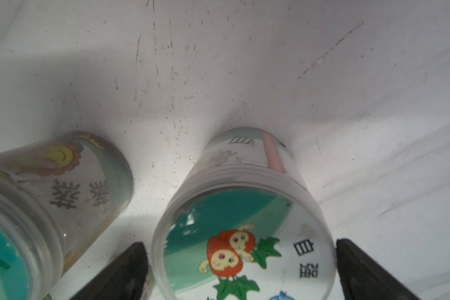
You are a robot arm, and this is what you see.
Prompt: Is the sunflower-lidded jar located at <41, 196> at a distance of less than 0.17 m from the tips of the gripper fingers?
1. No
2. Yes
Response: 2. Yes

